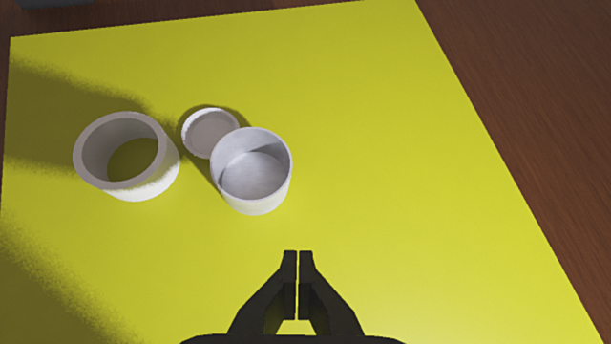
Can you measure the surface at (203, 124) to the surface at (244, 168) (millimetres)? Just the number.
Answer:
84
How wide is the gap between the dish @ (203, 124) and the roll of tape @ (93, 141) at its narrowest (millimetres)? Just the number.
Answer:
11
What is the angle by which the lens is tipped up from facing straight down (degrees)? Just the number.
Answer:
21
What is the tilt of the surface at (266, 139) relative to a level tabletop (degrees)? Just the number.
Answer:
90
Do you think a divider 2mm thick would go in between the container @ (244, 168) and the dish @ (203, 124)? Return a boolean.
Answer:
True
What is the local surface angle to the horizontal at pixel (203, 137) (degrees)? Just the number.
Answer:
0
